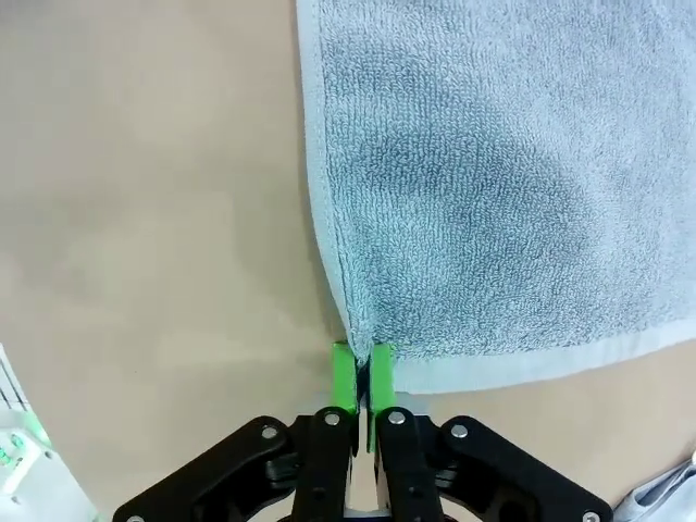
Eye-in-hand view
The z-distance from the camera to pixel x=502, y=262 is 14.5 cm.
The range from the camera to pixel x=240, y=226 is 13.2 cm.
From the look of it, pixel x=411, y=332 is 15.3 cm from the camera.
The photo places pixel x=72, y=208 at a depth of 12.2 cm.
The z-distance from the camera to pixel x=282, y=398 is 16.1 cm.
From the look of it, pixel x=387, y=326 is 15.0 cm from the camera.
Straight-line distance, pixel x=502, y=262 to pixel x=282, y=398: 10.7 cm.
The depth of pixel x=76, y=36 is 9.8 cm.
